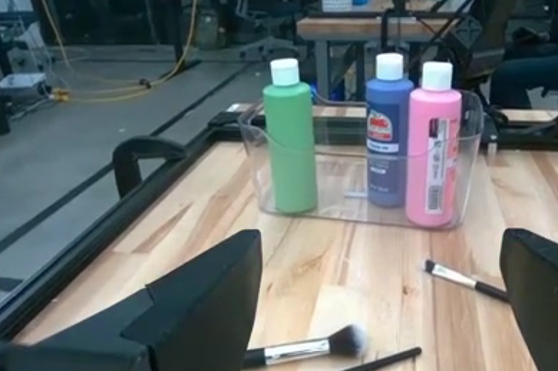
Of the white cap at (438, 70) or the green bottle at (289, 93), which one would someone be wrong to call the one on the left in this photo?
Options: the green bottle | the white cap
the white cap
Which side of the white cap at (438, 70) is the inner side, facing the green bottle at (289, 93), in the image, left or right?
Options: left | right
left
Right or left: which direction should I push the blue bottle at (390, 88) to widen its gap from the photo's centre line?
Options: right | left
right
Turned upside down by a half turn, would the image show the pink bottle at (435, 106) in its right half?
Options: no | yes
no
